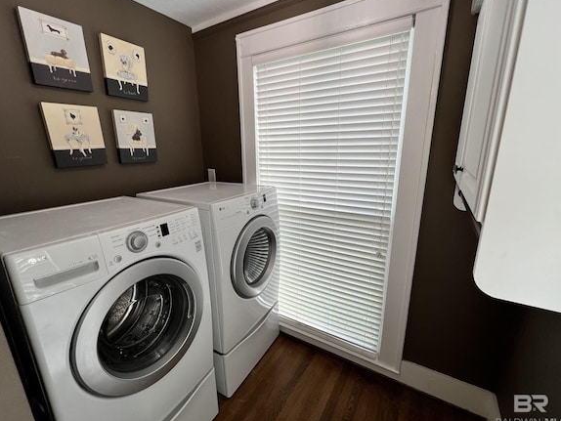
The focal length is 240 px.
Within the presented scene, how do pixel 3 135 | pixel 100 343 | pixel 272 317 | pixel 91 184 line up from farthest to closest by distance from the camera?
pixel 272 317 > pixel 91 184 > pixel 3 135 > pixel 100 343

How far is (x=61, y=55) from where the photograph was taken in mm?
1215

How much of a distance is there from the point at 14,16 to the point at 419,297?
2.41 metres

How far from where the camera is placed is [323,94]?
141 centimetres

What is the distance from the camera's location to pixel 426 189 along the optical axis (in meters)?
1.24

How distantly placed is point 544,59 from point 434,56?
867 millimetres

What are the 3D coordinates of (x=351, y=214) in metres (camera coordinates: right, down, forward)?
(0.43, 0.02, 1.45)

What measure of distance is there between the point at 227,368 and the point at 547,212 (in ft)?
4.90

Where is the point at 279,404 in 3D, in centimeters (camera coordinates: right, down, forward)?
(-1, 111, 137)

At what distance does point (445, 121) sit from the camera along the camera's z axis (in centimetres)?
114

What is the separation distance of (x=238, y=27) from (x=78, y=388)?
202 cm

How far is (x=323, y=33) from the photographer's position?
1.33 meters

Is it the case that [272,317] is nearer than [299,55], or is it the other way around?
[299,55]

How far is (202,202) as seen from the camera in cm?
117

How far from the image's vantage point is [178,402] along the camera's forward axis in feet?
3.43

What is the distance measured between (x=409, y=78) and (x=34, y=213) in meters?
1.86

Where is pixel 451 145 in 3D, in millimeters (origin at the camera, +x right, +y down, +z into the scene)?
(810, -310, 1148)

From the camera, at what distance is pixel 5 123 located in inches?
43.2

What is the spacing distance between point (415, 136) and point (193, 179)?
1.63m

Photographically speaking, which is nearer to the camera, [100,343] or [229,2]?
[100,343]

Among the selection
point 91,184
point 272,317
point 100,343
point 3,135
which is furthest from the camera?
point 272,317

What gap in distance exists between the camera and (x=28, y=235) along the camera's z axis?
77 cm
